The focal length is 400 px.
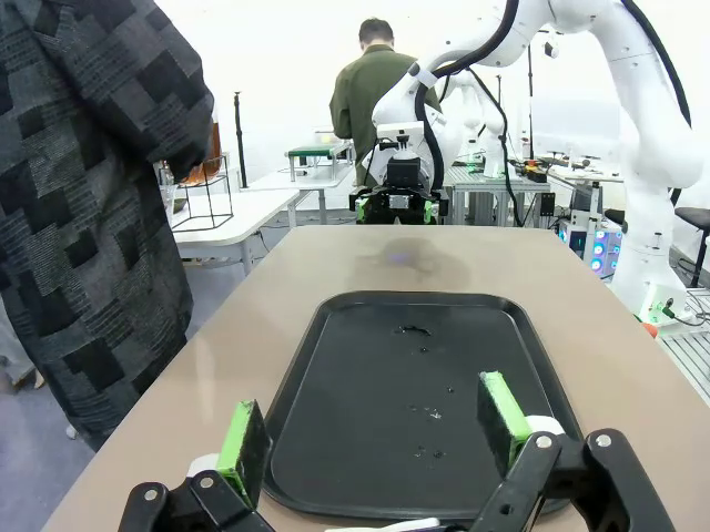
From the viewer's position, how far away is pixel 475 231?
0.84 m

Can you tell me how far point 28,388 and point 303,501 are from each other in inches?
83.51

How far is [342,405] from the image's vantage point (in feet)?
1.18

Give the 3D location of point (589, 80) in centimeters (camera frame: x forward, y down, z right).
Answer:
(295.8, -191.2, 210.1)

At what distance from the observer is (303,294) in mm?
575

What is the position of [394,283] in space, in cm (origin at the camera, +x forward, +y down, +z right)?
(60.0, -0.5, 4.7)

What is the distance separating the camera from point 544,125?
2.23 metres

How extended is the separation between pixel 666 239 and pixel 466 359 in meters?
0.54

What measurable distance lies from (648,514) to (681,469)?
29.7 cm

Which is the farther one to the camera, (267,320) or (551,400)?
(267,320)

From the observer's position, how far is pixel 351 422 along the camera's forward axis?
1.104 ft

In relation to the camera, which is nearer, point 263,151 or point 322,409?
point 322,409

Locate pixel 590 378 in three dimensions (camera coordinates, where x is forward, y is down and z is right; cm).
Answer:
(37.3, 9.8, 24.3)

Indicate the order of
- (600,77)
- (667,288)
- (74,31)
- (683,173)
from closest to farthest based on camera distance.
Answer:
(74,31)
(683,173)
(667,288)
(600,77)

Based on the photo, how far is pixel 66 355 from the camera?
14.55 inches

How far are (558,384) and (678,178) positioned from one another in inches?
19.50

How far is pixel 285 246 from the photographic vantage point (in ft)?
2.52

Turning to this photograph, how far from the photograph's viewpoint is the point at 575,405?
33.8 centimetres

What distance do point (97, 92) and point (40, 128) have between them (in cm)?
7.3

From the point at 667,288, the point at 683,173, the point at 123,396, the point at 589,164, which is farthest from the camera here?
the point at 589,164

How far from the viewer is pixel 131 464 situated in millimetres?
277

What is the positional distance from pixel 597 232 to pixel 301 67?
2.95m

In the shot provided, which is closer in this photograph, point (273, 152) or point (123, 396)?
point (123, 396)
